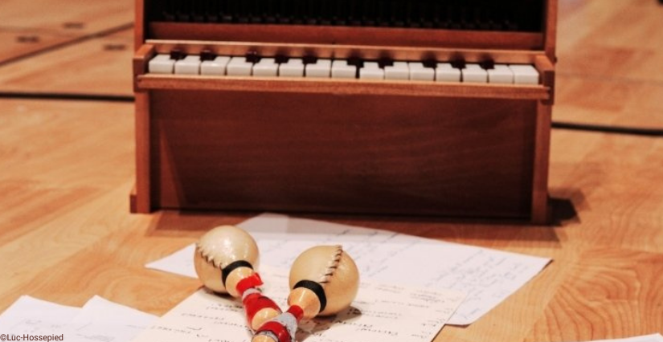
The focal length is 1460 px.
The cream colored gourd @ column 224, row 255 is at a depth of 1.1 metres.
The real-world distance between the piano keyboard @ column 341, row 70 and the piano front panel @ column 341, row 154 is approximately 0.1 metres.
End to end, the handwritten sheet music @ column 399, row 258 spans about 0.3 metres.
